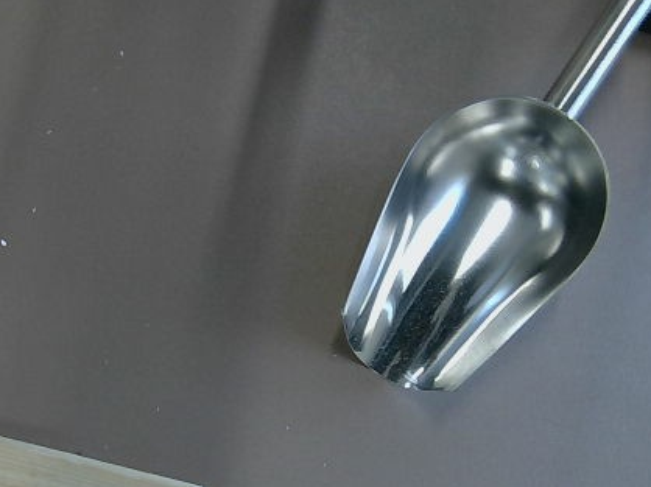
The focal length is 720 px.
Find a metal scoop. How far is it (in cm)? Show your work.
Position in the image: (494, 212)
Opposite edges: (432, 125), (605, 211)
Apparent size = sqrt((605 - 432)**2 + (211 - 125)**2) = 193 px
Real size ~ 9.0 cm
Depth = focal length * real size / apparent size = 720 * 9.0 / 193 = 33.6 cm
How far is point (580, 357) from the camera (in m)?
0.372
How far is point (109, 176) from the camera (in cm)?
38.0
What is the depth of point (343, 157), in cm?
38.1
